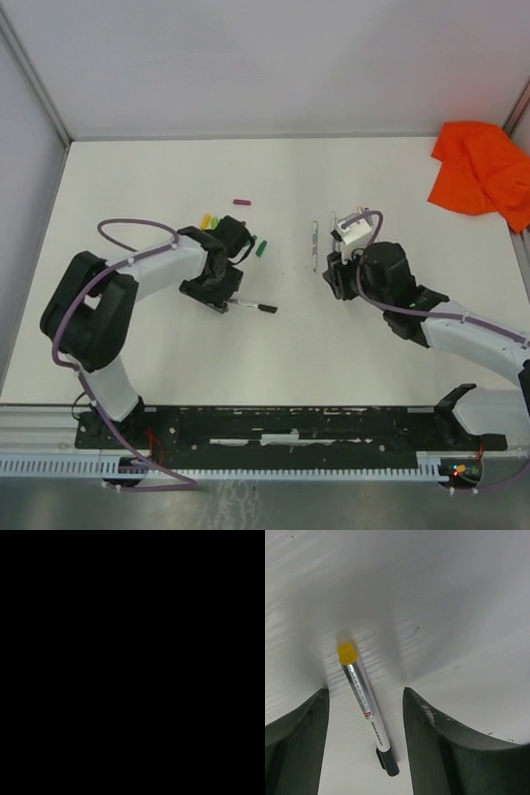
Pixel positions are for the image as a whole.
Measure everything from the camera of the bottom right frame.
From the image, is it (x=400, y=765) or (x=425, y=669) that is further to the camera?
(x=400, y=765)

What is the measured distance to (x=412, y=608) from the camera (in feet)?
0.404

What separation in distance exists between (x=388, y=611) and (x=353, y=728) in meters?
0.095

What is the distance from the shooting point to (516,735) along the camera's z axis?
23.1 centimetres

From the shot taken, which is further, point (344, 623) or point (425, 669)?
point (425, 669)

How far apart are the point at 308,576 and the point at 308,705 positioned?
58 millimetres

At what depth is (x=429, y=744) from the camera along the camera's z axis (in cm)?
8.1

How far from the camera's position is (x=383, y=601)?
0.384 feet

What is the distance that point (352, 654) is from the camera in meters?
0.122

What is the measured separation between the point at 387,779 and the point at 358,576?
199 millimetres

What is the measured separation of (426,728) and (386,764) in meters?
0.130

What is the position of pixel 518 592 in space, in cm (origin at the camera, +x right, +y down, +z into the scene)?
(6.3, -3.7, 13.3)

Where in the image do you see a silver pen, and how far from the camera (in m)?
(362, 692), 0.143 m

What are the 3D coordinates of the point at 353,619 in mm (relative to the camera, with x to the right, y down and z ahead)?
(-22, -22, 119)

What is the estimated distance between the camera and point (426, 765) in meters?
0.086

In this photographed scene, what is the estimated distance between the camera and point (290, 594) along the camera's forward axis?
4.06 inches

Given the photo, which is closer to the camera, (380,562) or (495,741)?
(495,741)

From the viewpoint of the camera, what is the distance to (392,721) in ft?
0.584
